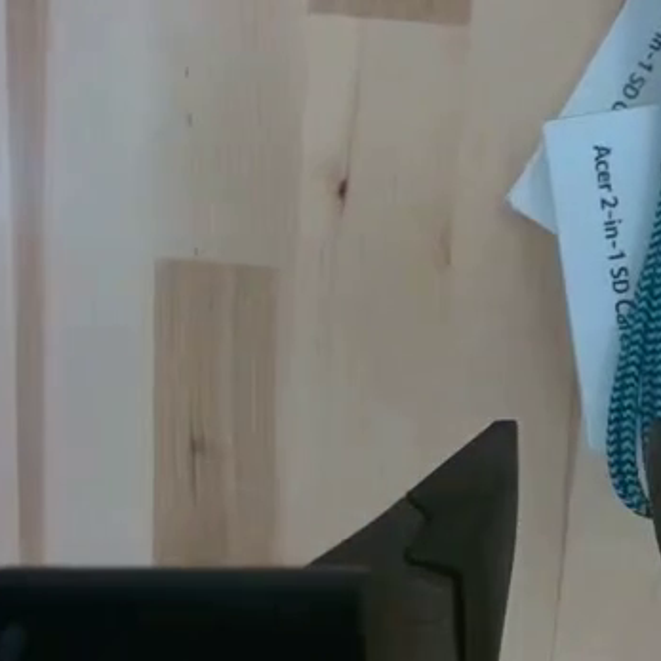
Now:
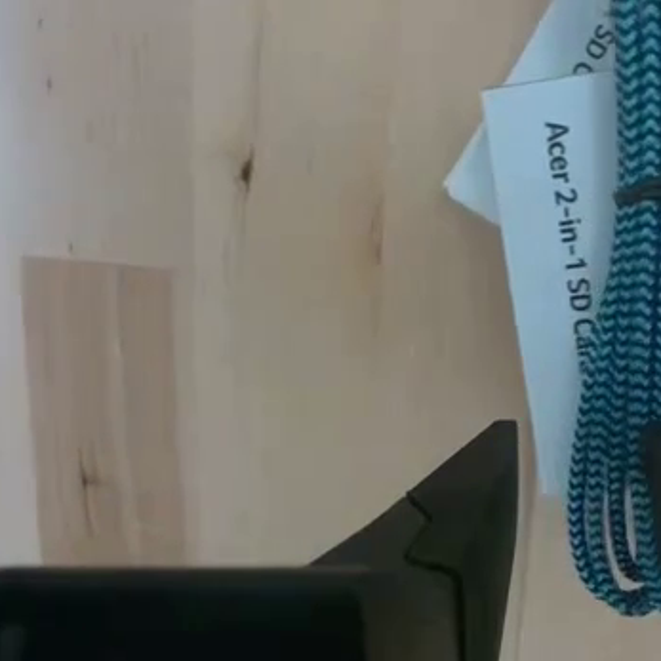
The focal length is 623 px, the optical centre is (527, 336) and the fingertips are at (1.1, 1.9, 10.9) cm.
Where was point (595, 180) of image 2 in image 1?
[633, 189]
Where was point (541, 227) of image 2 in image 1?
[589, 227]
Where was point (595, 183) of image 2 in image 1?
[632, 192]
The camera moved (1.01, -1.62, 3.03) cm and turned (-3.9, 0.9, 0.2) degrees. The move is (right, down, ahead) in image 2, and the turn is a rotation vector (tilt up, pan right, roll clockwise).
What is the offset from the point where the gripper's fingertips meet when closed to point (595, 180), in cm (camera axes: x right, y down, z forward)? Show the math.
Match in image 1: (633, 189)
Lens distortion: small
Without the rotation = (633, 189) rotated by (3.9, -0.9, -0.2) degrees = (624, 144)
Parallax in y = 144 − 180 = -36 px
Pixels from centre = 144 − 336 = -192 px
Depth = (focal length × move down − pixels from centre × move ahead) ÷ parallax = (623 × (-1.62) − (-192) × 3.03) ÷ (-36) = (-1009.26 − (-581.76)) ÷ (-36) = -427.5 ÷ (-36) = 11.9 cm
Right of the camera = (x − centre x) × depth ÷ focal length = (595 − 527) × 11.9 ÷ 623 = 1.3 cm
Down from the camera = (y − centre y) × depth ÷ focal length = (180 − 336) × 11.9 ÷ 623 = -3.0 cm
From the fingertips = (right, down, depth) − fingertips = (1.3, -3.0, 11.9) − (1.1, 1.9, 10.9) = (0.2, -4.9, 1.0) cm
Would the fingertips close on that exact spot? no
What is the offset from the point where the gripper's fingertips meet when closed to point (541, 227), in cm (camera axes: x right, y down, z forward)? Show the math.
Match in image 1: (589, 227)
Lens distortion: small
Without the rotation = (589, 227) rotated by (3.9, -0.9, -0.2) degrees = (579, 183)
Parallax in y = 183 − 227 = -44 px
Pixels from centre = 183 − 336 = -153 px
Depth = (focal length × move down − pixels from centre × move ahead) ÷ parallax = (623 × (-1.62) − (-153) × 3.03) ÷ (-44) = (-1009.26 − (-463.59)) ÷ (-44) = -545.67 ÷ (-44) = 12.4 cm
Right of the camera = (x − centre x) × depth ÷ focal length = (541 − 527) × 12.4 ÷ 623 = 0.3 cm
Down from the camera = (y − centre y) × depth ÷ focal length = (227 − 336) × 12.4 ÷ 623 = -2.2 cm
From the fingertips = (right, down, depth) − fingertips = (0.3, -2.2, 12.4) − (1.1, 1.9, 10.9) = (-0.8, -4.1, 1.5) cm
Would the fingertips close on that exact spot? no
